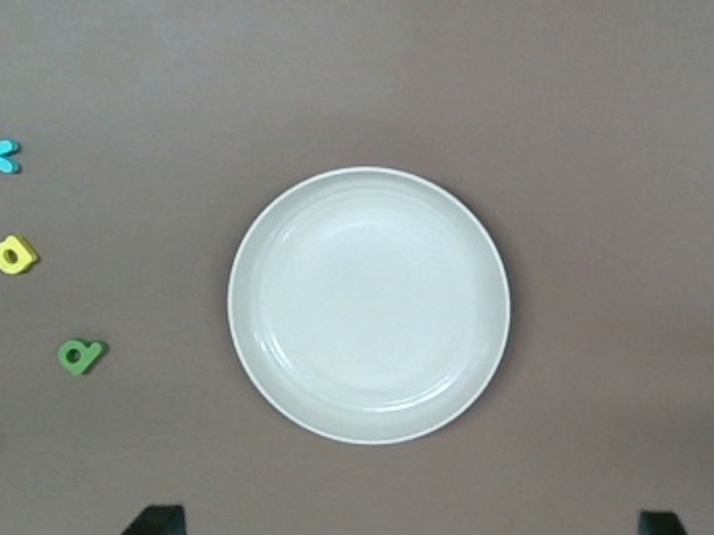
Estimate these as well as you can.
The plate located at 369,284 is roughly 19.9 cm across.
